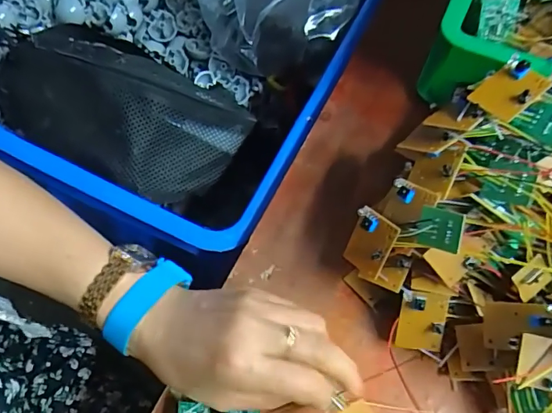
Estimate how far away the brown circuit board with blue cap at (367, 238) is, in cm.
31.2
